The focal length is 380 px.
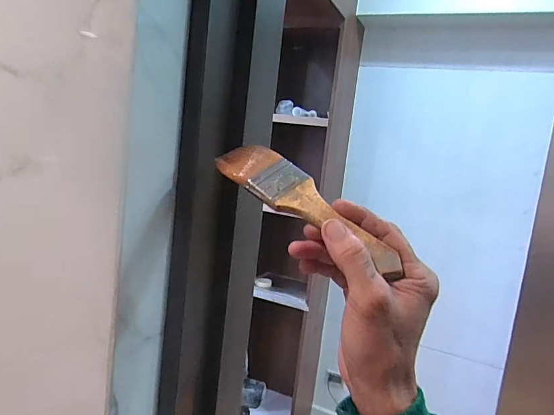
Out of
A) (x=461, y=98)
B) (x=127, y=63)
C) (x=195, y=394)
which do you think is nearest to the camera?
(x=127, y=63)

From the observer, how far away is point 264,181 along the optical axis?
303 mm

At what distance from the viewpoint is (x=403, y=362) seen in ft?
0.80

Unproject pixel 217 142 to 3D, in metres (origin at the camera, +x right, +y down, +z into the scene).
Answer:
(-0.055, -0.061, 0.362)

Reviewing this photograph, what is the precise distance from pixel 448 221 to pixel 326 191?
87.4cm

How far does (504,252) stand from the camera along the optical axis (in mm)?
2049

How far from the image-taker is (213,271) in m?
0.38

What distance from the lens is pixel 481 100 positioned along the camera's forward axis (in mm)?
2034

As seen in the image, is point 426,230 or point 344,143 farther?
point 426,230

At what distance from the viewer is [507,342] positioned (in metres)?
2.07

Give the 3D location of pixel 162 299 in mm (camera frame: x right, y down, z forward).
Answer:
(-99, 81, 346)

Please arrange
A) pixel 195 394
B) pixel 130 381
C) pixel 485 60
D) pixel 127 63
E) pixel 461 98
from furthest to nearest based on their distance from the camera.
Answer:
1. pixel 461 98
2. pixel 485 60
3. pixel 195 394
4. pixel 130 381
5. pixel 127 63

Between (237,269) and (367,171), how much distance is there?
2350mm

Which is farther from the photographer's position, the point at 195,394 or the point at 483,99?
the point at 483,99

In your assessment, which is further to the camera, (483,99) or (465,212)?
(465,212)

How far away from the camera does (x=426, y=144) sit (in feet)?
7.64

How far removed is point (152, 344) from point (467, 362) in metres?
2.53

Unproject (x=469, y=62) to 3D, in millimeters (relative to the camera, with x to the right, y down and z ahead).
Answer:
(1049, -788, 1983)

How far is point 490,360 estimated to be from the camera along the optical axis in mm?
2183

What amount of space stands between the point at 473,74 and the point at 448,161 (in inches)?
20.34

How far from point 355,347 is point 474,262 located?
230.9 centimetres

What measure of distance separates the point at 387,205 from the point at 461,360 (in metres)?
1.12

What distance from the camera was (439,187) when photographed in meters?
2.33
